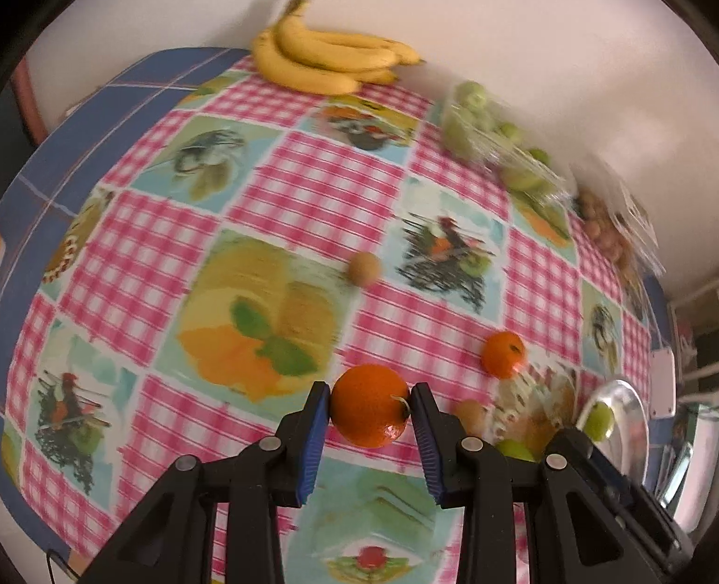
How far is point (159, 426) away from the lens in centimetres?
14.0

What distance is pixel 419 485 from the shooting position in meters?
0.165

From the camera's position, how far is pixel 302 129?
0.262m

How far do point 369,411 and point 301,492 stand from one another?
47 millimetres

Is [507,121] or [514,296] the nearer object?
[514,296]

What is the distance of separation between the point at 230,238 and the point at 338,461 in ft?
0.583

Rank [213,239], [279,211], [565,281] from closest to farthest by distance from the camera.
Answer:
[213,239]
[279,211]
[565,281]

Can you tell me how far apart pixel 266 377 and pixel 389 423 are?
99 millimetres

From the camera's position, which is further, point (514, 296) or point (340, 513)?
point (514, 296)

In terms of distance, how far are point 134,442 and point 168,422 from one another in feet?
0.114

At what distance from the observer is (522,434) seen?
19.7cm

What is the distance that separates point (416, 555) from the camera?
0.460ft

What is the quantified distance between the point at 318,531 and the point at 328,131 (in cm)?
35.0

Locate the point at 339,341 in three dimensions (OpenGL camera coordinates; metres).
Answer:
(-0.013, -0.034, -0.194)

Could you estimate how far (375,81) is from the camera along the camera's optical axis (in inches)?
12.72

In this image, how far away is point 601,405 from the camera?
0.194 meters

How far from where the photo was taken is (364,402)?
106mm

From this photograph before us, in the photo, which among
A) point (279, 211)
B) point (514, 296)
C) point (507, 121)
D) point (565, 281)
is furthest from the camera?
point (507, 121)

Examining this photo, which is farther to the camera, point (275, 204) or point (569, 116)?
point (569, 116)

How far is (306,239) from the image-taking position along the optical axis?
0.217 metres

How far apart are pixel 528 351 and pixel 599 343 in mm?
147

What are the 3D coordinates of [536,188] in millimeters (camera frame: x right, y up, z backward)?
(212, 131, -286)

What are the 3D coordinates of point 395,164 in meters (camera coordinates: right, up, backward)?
(0.036, 0.130, -0.270)
